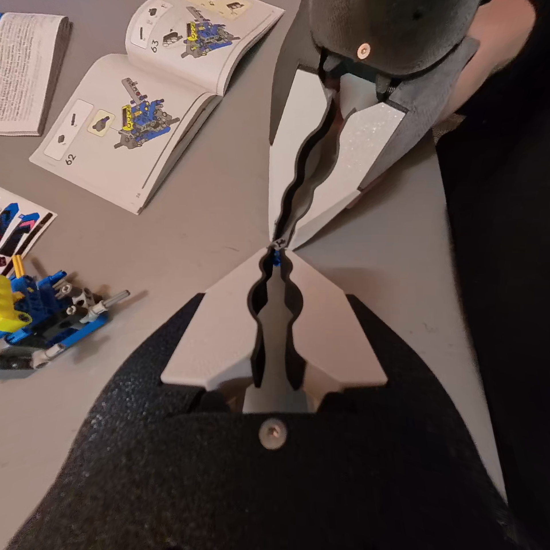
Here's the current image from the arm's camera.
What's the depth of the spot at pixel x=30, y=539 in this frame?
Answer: 4.0 cm
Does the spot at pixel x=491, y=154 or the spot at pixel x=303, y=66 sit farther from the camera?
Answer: the spot at pixel x=491, y=154
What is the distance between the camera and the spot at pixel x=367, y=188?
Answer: 14.7 cm
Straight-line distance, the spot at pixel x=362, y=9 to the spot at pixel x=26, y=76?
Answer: 28.1 cm
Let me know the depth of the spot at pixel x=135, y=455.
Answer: 4.7 cm
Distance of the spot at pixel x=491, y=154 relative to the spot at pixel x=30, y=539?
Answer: 27.5 cm
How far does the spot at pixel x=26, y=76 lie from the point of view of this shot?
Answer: 20.3 cm
